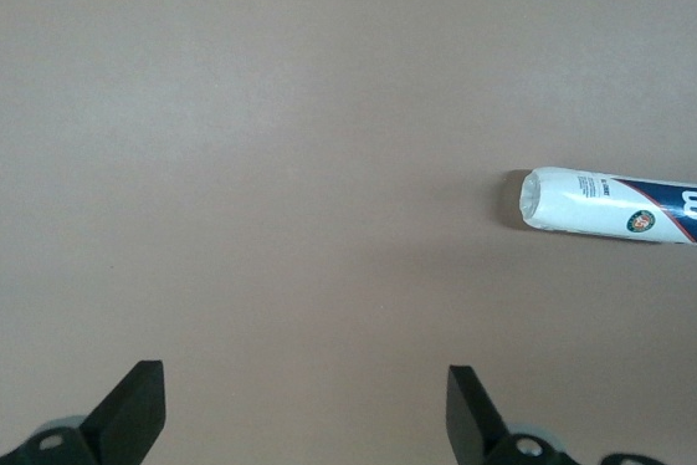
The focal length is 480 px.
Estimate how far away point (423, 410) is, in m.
0.66
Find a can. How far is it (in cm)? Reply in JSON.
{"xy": [621, 205], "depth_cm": 54.3}
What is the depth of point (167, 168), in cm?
61.3
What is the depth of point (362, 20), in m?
0.59
